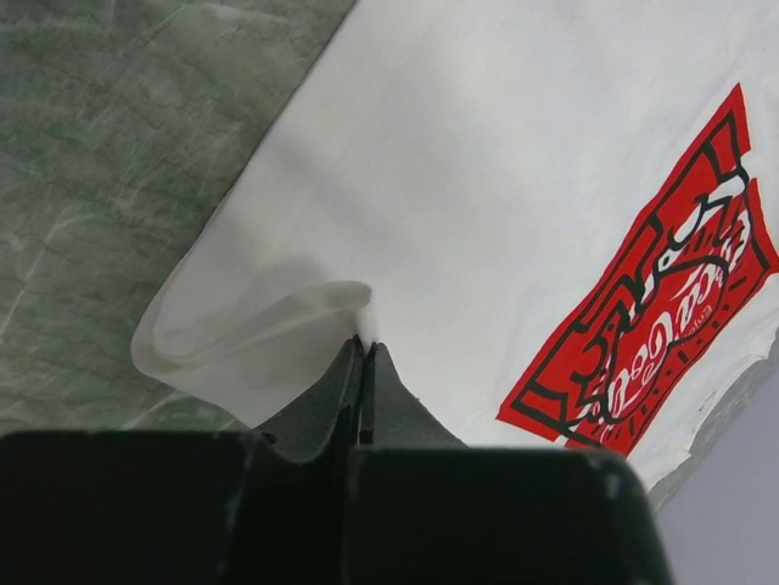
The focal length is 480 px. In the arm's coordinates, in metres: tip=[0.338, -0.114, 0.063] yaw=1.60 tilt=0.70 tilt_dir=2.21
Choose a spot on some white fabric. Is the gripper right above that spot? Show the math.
White fabric: pixel (466, 157)
Spot straight below the gripper: (299, 287)
Error right in the image ≈ 0.080 m
Error up in the image ≈ 0.041 m
Image right, in the arm's axes = (cos(yaw), sin(yaw)) = (cos(1.60), sin(1.60)) = (-0.029, 1.000)
Image up, in the arm's axes = (-sin(yaw), cos(yaw)) = (-1.000, -0.029)
Move = error right * image right + error up * image up = 0.080 * (-0.029, 1.000) + 0.041 * (-1.000, -0.029) = (-0.043, 0.079) m
Goal = tip + move = (0.338, -0.114) + (-0.043, 0.079) = (0.295, -0.035) m
Length of the move = sqrt((-0.043)^2 + 0.079^2) = 0.090 m
Lined up (within 0.02 m)? 0.090 >= 0.02, so no
